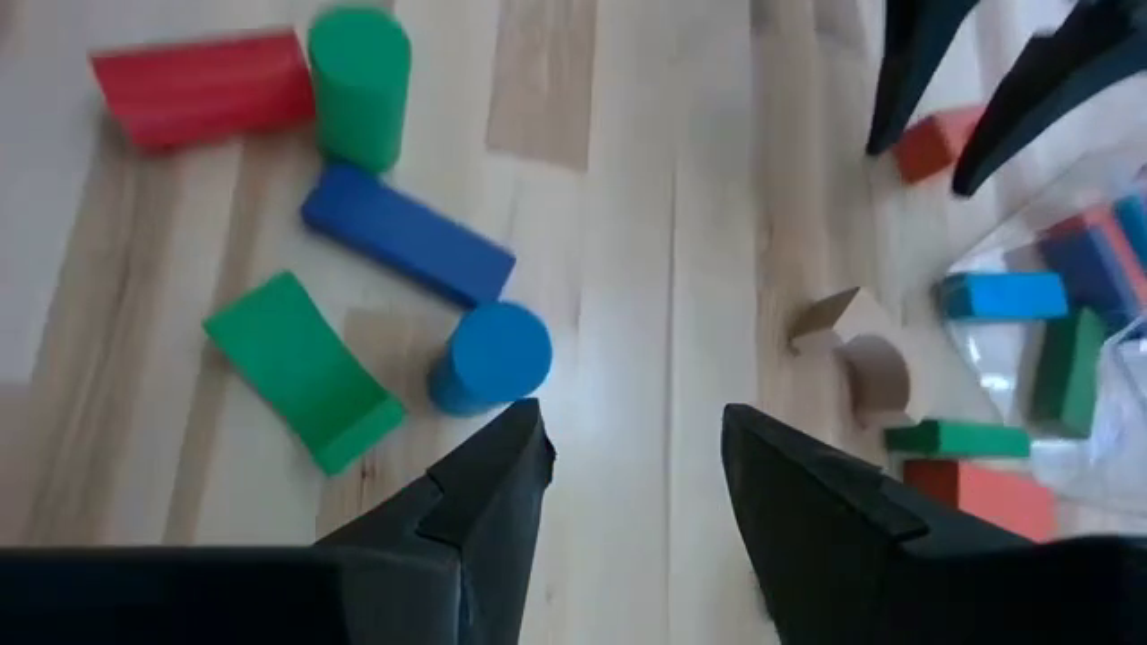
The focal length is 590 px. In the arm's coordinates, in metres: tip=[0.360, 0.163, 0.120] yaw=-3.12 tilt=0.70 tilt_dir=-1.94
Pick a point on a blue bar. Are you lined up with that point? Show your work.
Blue bar: at (407, 235)
Going straight down, the gripper lands at: (512, 457)
Offset right in the picture: about -0.044 m
Offset up in the picture: about 0.076 m
Picture right, in the arm's axes = (cos(yaw), sin(yaw)) = (cos(-3.12), sin(-3.12)) = (-1.000, -0.022)
Picture up, in the arm's axes = (-sin(yaw), cos(yaw)) = (0.022, -1.000)
Move = offset right * picture right + offset up * picture up = -0.044 * (-1.000, -0.022) + 0.076 * (0.022, -1.000) = (0.046, -0.075) m
Goal = tip + move = (0.360, 0.163) + (0.046, -0.075) = (0.406, 0.088) m
Distance to move = sqrt(0.046^2 + (-0.075)^2) = 0.088 m
Lined up (within 0.02 m)? 0.088 >= 0.02, so no
